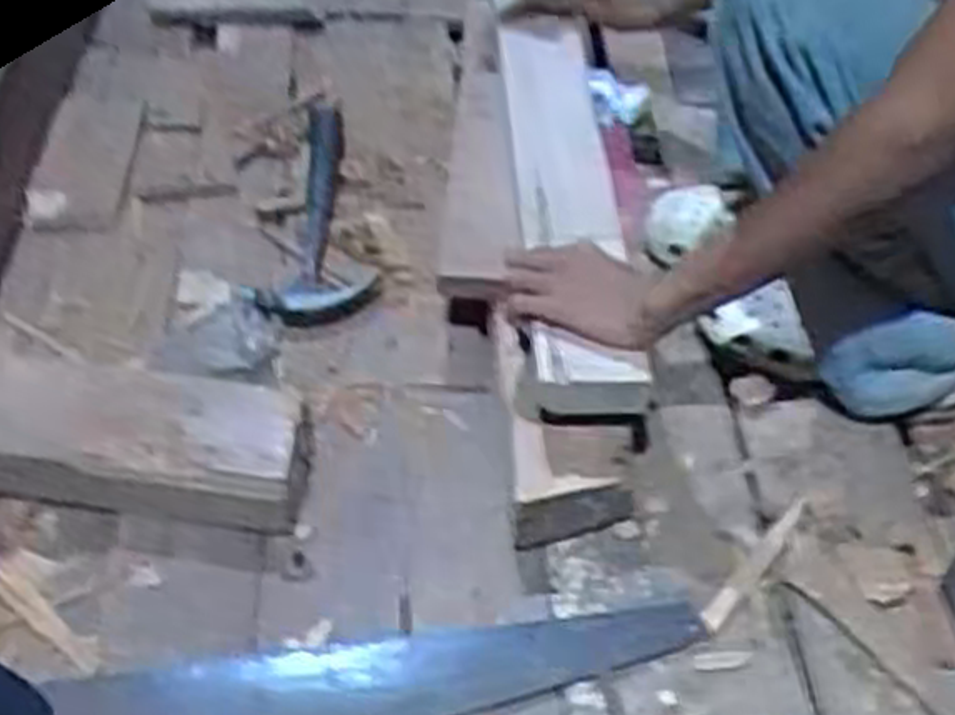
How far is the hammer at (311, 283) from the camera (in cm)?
135.4
